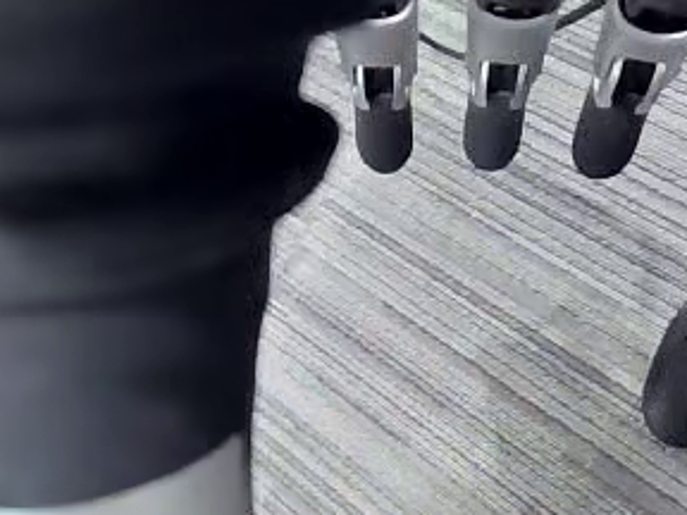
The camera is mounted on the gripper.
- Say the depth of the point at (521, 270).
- 0.620 m
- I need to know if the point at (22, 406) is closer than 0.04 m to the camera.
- No
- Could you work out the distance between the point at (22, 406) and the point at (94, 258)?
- 0.029 m
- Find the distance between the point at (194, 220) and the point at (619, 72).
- 0.122 m
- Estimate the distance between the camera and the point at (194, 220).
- 0.064 m
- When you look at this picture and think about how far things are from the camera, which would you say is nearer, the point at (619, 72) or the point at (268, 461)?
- The point at (619, 72)
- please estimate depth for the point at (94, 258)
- 0.061 m
